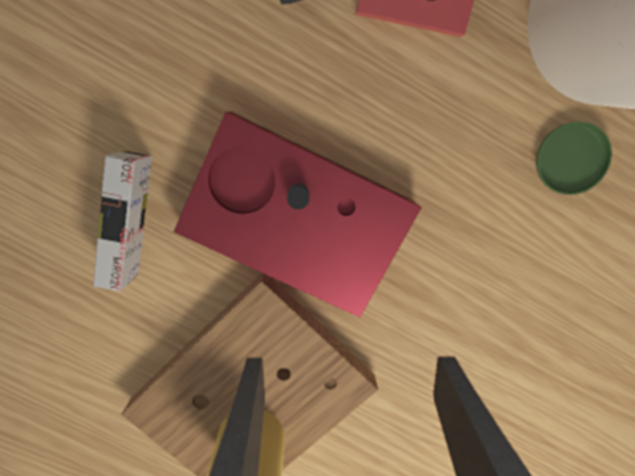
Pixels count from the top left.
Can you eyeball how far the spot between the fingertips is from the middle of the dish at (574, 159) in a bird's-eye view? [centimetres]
about 17.4 cm
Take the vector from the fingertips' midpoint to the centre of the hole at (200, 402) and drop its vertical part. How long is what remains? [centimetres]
about 17.2 cm
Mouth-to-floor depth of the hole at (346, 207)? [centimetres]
about 0.6 cm
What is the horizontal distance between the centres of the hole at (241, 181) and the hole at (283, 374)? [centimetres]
about 14.7 cm
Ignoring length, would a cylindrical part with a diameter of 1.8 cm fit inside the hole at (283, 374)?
no
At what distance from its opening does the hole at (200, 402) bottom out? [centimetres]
about 0.5 cm
